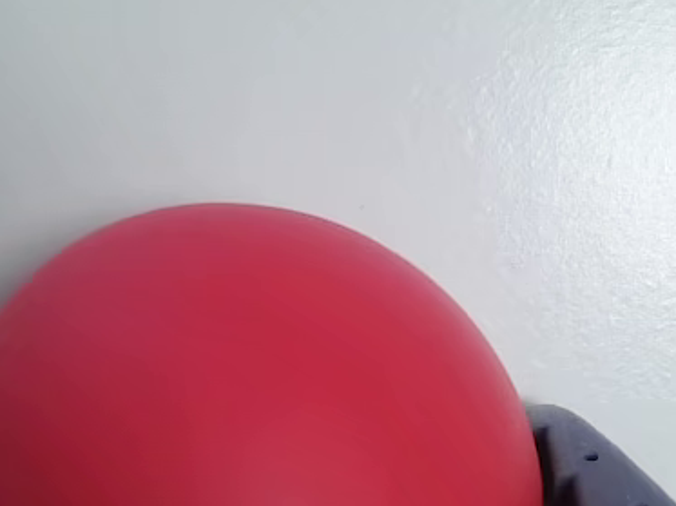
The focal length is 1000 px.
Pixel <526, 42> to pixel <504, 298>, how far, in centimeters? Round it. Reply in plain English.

Between pixel <526, 42> and pixel <504, 298>, the distance is 3cm.

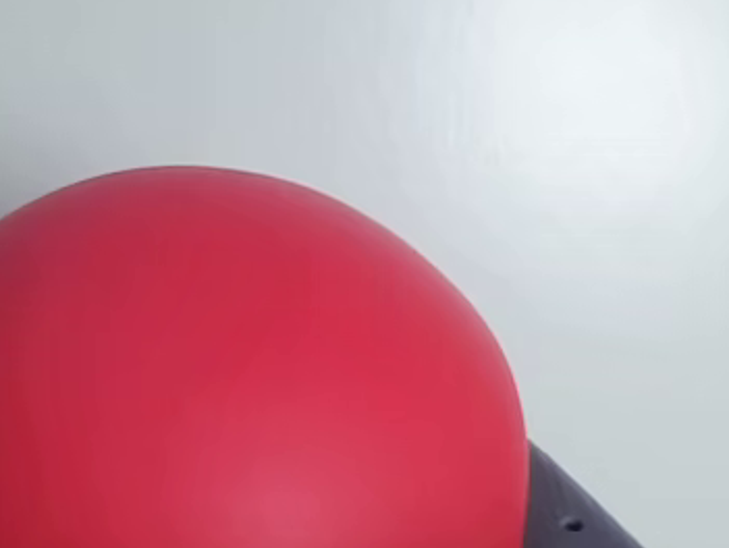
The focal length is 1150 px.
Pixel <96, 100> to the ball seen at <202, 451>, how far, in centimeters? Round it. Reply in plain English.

Between pixel <96, 100> and the ball seen at <202, 451>, the distance is 14cm.

